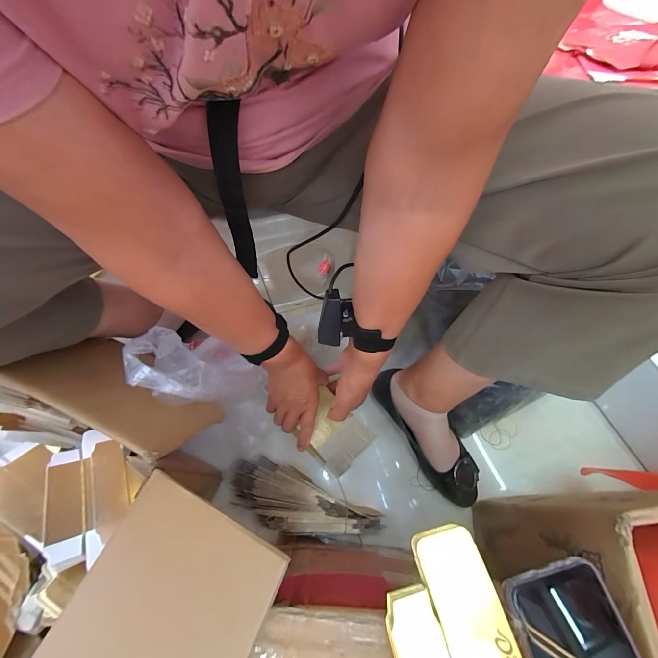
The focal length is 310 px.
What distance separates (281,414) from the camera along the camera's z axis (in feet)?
1.624

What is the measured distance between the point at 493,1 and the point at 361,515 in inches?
20.91

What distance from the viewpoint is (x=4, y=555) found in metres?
0.360

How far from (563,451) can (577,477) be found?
9.7cm

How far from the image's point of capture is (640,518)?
0.938 feet

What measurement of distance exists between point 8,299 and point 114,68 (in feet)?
0.781

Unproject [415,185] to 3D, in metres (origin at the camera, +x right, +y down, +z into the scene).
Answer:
(0.066, -0.111, 0.237)

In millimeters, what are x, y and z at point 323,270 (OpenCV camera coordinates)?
(-12, -140, 737)

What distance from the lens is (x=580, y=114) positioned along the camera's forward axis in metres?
0.231

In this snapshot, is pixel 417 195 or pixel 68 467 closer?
pixel 417 195

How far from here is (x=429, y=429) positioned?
512 mm

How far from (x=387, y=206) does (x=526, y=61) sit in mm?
124

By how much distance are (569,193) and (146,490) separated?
17.64 inches

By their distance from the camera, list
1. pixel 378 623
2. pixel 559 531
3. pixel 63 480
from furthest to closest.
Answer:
pixel 63 480, pixel 559 531, pixel 378 623

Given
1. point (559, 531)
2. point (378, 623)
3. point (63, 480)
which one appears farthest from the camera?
point (63, 480)

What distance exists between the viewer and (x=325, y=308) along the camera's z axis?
38.2cm

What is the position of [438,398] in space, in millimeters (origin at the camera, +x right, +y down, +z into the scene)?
(168, 106, 473)

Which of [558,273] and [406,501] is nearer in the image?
[558,273]

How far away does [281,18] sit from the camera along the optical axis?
163mm

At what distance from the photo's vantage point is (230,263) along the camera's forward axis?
31.0 cm

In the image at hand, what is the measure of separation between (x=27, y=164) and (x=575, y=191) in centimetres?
35.5

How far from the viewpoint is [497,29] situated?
0.142 metres

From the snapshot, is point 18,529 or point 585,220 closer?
point 585,220
